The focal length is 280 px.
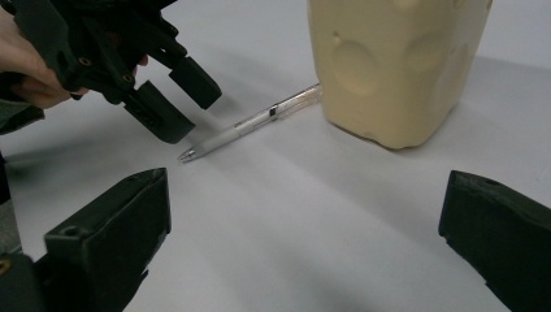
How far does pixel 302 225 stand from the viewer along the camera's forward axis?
0.171 meters

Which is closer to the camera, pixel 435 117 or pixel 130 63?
pixel 435 117

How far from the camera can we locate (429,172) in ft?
0.566

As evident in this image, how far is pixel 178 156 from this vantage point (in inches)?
9.54

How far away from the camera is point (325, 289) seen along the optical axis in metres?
0.144

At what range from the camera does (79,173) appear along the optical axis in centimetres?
26.2

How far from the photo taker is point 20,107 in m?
0.217

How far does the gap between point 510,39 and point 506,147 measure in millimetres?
123

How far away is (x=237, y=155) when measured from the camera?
0.225 meters

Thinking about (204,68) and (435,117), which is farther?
(204,68)

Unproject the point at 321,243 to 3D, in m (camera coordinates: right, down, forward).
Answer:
(0.026, 0.050, 0.161)

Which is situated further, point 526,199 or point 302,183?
point 302,183

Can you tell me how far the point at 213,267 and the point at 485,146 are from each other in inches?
7.18

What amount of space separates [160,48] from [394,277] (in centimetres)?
22.2

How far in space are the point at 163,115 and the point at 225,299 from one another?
114mm

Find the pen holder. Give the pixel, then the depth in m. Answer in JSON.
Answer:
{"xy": [395, 64], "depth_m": 0.141}

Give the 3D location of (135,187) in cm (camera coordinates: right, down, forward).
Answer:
(-3.5, 0.8, 7.1)

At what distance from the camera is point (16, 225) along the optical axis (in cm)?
25.7
